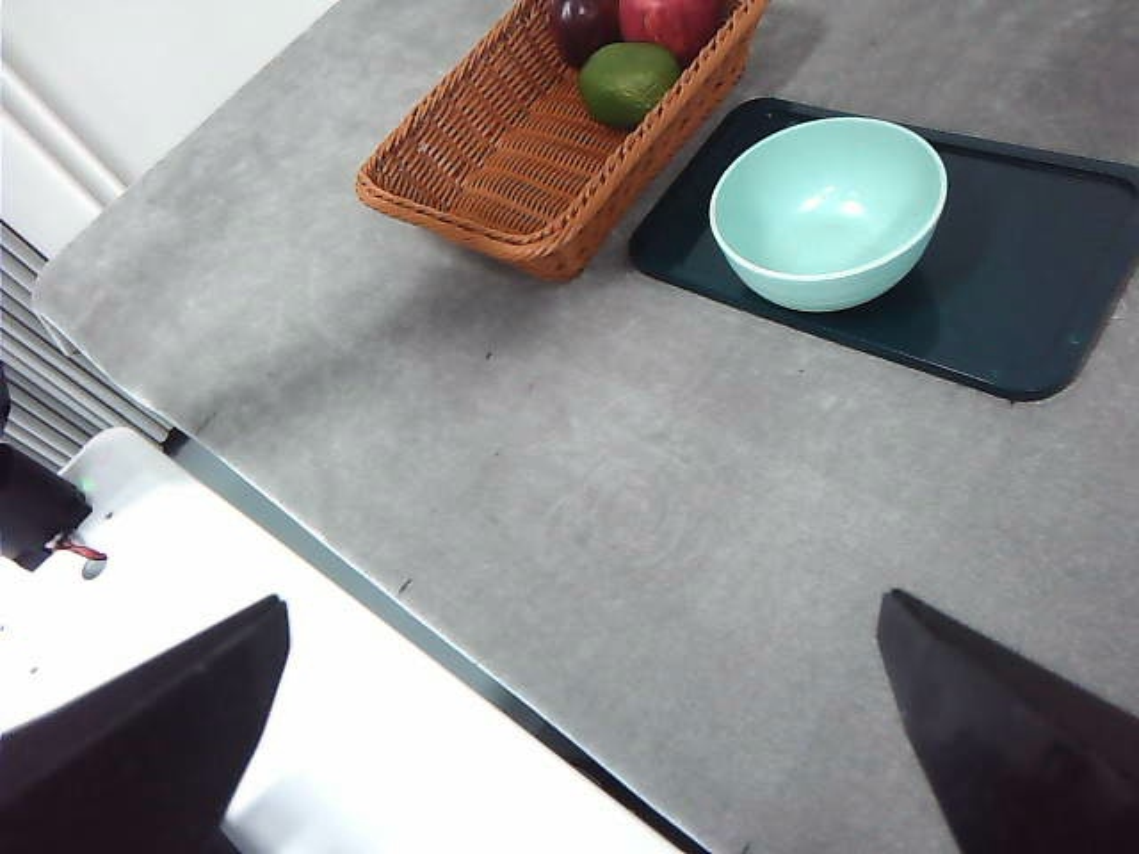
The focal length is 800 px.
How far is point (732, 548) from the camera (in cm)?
40.0
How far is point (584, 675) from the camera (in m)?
0.389
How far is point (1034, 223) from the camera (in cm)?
44.6
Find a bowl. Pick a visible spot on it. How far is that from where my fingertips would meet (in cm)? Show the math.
Where the fingertips would meet: pixel (590, 617), depth ≈ 12.3 cm
Bowl: pixel (828, 209), depth ≈ 48.0 cm
Forward = object depth - fingertip depth = 48.0 - 12.3 = 35.7 cm
Right of the fingertips ≈ 14.5 cm
Down from the fingertips ≈ -15.8 cm
Straight-line distance = √(forward² + right² + down²) = √(35.7² + 14.5² + (-15.8)²) = 41.6 cm
